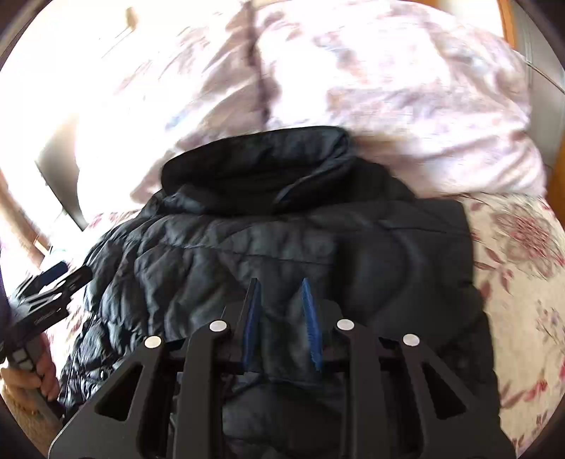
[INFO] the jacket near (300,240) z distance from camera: 18 cm
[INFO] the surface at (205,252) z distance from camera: 19 cm
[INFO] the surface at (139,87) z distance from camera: 30 cm
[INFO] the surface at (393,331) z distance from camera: 12 cm
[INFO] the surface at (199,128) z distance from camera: 30 cm
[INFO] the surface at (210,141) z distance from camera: 31 cm
